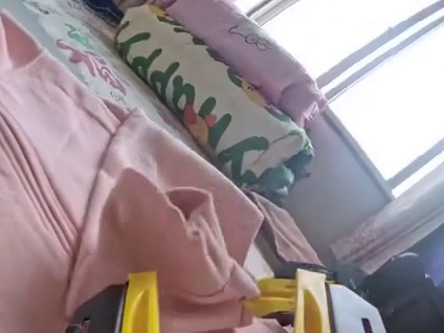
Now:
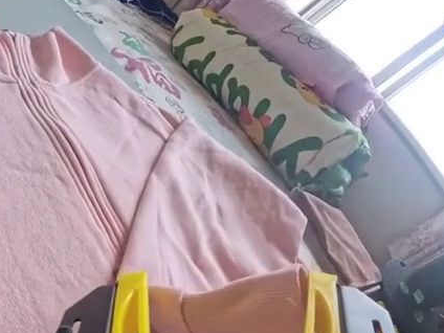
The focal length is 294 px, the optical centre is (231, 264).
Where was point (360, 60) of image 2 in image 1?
[305, 62]
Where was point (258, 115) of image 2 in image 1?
[203, 114]
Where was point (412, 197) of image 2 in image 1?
[352, 196]
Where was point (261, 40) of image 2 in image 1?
[208, 39]
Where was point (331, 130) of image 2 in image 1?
[276, 130]
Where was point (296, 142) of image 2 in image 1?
[242, 142]
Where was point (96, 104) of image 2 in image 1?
[41, 93]
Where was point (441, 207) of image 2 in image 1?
[381, 206]
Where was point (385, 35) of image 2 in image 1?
[330, 39]
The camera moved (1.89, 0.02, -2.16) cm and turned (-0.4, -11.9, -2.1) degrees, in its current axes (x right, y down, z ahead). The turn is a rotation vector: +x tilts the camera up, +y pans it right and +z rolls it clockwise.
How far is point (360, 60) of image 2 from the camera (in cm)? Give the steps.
In image 1: (305, 62)
Lens distortion: too large to triangulate
Depth by eye ~ 132.8 cm
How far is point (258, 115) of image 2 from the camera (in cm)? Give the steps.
In image 1: (203, 114)
Lens distortion: too large to triangulate
Depth by eye ~ 85.3 cm
